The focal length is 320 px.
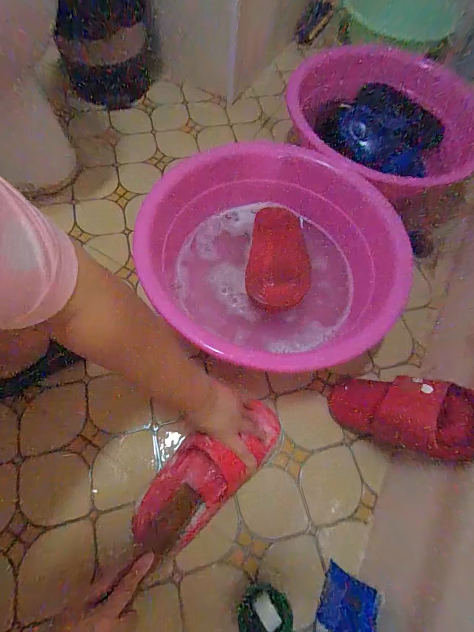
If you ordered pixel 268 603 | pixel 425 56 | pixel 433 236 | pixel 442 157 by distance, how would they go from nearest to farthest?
1. pixel 268 603
2. pixel 425 56
3. pixel 442 157
4. pixel 433 236

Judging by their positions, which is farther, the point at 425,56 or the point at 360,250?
the point at 360,250

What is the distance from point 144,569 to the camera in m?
0.456

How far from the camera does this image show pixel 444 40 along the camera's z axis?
0.463 m

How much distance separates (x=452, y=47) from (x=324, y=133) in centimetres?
20.1

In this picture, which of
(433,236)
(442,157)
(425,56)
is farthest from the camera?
(433,236)

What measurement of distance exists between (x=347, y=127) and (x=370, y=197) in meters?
0.143

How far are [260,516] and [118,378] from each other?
1.040 feet

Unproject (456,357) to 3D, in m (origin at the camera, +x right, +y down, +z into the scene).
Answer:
(0.438, 0.083, 0.649)

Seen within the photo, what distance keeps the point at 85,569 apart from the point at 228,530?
0.205 m

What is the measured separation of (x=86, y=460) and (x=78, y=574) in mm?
147

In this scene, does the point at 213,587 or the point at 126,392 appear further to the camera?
the point at 126,392

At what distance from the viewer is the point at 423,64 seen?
0.484 metres

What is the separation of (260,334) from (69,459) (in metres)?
0.376

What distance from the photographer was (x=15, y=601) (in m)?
0.429

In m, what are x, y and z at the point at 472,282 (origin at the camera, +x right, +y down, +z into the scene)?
(0.463, -0.065, 0.638)

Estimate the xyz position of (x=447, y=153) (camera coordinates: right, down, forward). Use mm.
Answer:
(377, -291, 581)

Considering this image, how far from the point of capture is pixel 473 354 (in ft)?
2.071

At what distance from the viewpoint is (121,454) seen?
1.722 feet

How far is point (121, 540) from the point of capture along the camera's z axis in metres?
0.471

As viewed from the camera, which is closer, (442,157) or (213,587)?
(213,587)

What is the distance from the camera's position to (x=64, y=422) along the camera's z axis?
537 mm

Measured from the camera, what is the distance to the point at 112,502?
1.617 ft
